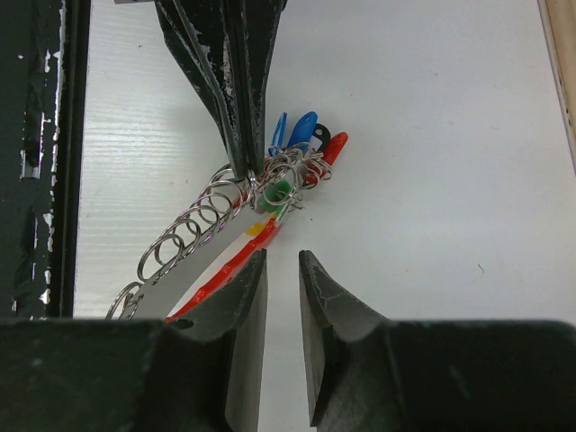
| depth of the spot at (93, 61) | 23.6 cm |
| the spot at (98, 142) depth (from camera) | 23.3 cm |
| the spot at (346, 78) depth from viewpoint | 27.5 cm |
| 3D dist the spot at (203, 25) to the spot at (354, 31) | 20.2 cm |
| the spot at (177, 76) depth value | 24.7 cm |
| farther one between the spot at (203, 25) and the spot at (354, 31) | the spot at (354, 31) |
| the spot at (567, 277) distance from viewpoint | 30.7 cm |
